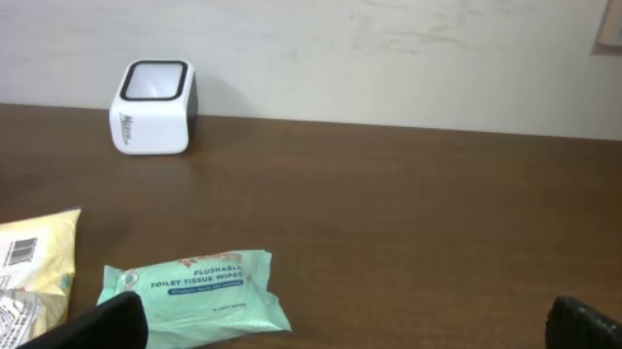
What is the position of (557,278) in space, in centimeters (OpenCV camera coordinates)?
(21.5, 9.1, 34.2)

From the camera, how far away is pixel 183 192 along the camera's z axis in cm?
46.2

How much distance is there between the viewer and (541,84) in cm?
56.1

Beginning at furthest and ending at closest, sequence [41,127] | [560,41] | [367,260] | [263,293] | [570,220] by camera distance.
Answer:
[41,127] → [560,41] → [570,220] → [367,260] → [263,293]

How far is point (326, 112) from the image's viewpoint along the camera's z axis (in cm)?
62.6

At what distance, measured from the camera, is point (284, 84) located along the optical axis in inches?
24.13

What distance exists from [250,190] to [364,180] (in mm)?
132

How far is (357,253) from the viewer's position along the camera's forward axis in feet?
1.225

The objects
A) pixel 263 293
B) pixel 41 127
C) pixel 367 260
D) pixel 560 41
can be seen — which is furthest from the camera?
pixel 41 127

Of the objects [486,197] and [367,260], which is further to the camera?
[486,197]

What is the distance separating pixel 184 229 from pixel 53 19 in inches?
16.58

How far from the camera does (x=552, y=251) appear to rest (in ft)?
1.219

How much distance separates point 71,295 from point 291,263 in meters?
0.170

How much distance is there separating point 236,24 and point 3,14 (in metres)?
0.339

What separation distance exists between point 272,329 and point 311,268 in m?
0.081

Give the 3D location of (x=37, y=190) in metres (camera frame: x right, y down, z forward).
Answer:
(-0.290, 0.017, 0.461)

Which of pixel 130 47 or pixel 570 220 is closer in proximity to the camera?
pixel 570 220

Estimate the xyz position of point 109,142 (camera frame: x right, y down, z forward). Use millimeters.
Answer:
(-263, -42, 562)

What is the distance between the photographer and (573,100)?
0.566 m

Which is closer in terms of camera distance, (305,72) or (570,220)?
(570,220)

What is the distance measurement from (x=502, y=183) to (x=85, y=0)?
1.998ft

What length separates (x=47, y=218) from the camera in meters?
0.362

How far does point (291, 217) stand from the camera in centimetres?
42.1
